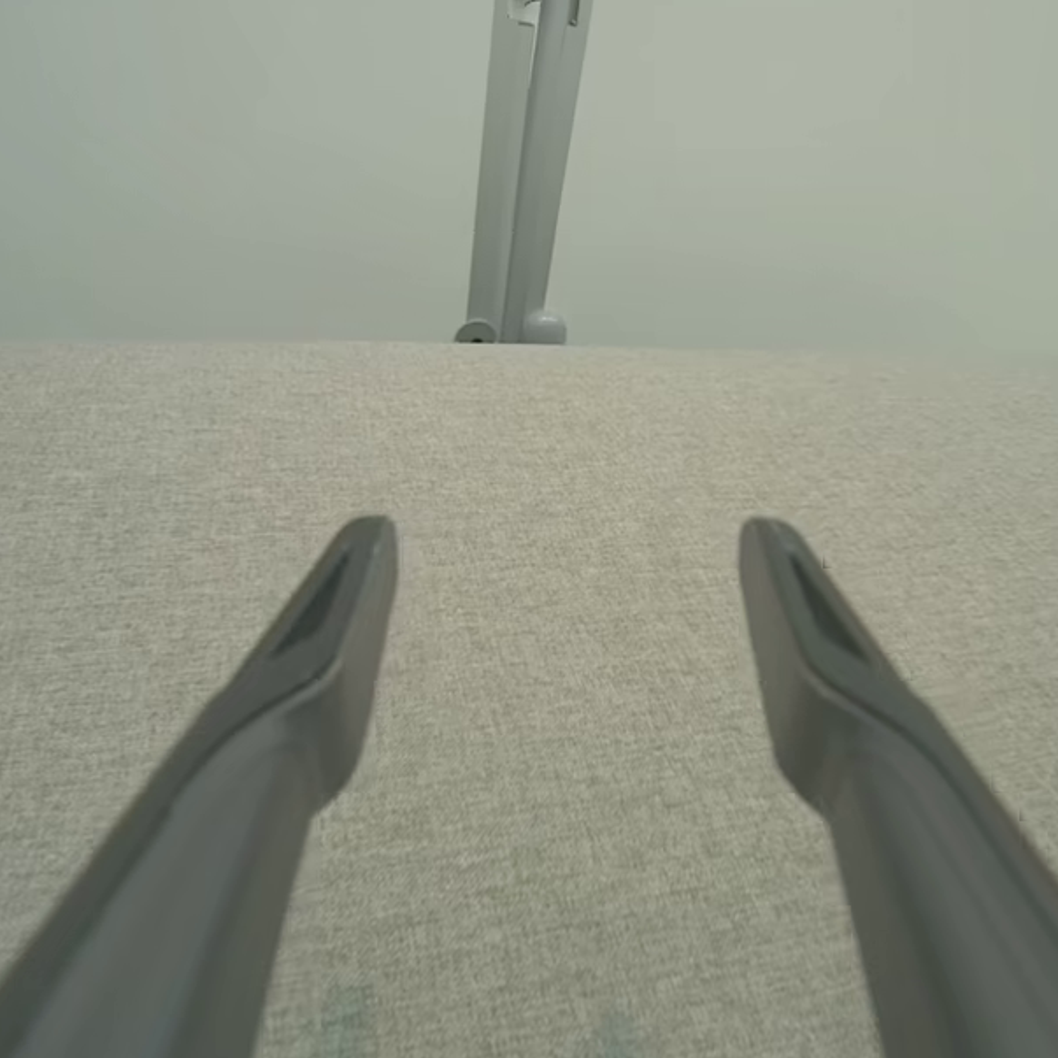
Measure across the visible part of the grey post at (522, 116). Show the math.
Real span ~ 6.9 cm
Edge pixels: (484, 113), (573, 122)
Apparent span = sqrt((573 - 484)**2 + (122 - 113)**2) = 89 px
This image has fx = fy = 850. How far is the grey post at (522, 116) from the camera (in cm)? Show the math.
Depth = focal length * real span / apparent span = 850 * 6.9 / 89 = 65.9 cm
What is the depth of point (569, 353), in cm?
40.9
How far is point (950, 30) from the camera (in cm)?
68.8
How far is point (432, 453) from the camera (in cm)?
29.2
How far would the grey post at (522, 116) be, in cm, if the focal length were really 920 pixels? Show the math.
Depth = focal length * real span / apparent span = 920 * 6.9 / 89 = 71.3 cm
